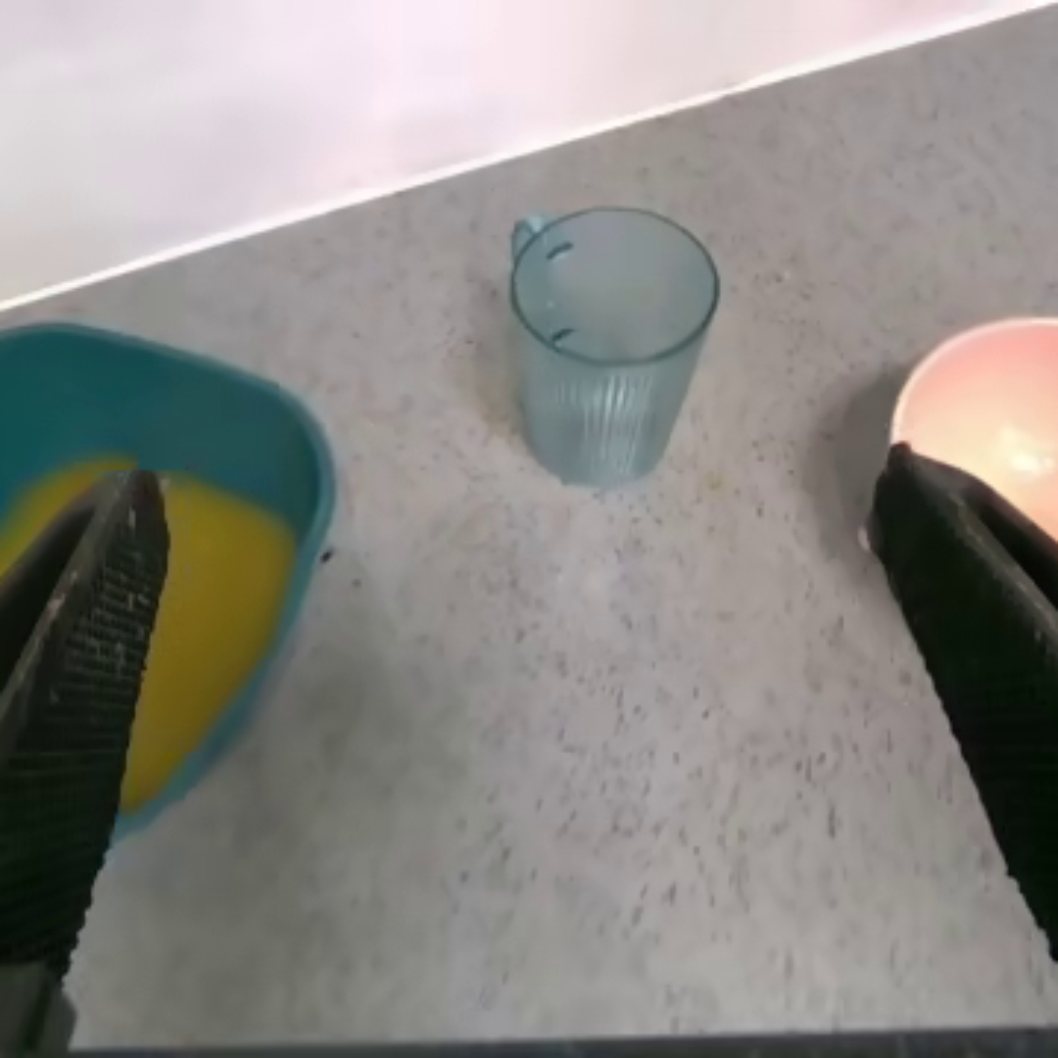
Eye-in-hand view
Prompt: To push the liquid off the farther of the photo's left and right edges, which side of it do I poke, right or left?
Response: Left.

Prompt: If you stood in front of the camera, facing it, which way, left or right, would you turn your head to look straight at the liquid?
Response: Right.

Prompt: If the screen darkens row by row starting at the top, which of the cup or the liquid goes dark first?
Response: The cup.

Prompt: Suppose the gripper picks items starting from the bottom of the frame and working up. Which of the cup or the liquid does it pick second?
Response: The cup.

